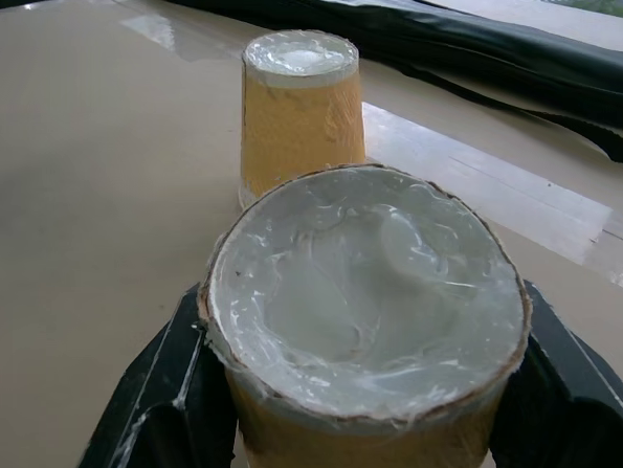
[request] camera to the spot at pixel (x=515, y=79) distance pls
[reply] Approx. 317 mm
[request] From the camera's point of view, which is nearer: the spot at pixel (x=513, y=170) or the spot at pixel (x=425, y=305)?
[reply] The spot at pixel (x=425, y=305)
[request] camera to the spot at pixel (x=507, y=298) distance pls
[reply] Approx. 66 mm
[request] Is the spot at pixel (x=544, y=455) less than 95 mm away from where the picture was taken? (yes/no)
[reply] Yes
[request] Compute the depth of the spot at pixel (x=474, y=249) in camera coordinates.
[reply] Approx. 72 mm
[request] At what distance from the camera does the spot at pixel (x=318, y=410) appear?
[reply] Approx. 56 mm
